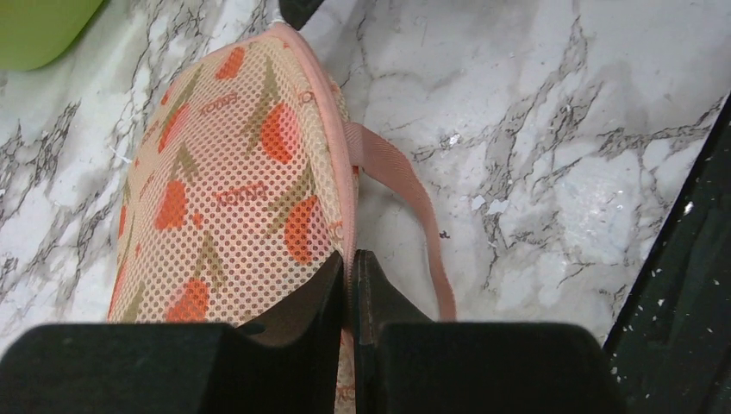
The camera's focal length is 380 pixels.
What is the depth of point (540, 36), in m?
0.209
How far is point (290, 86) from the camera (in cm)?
17.3
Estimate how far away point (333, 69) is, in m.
0.235
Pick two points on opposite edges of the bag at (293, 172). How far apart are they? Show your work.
Physical size ≈ 15.8 cm
Edges: (126, 178), (412, 169)
Size in the image = sqrt((412 - 126)^2 + (178 - 169)^2) = 286 px
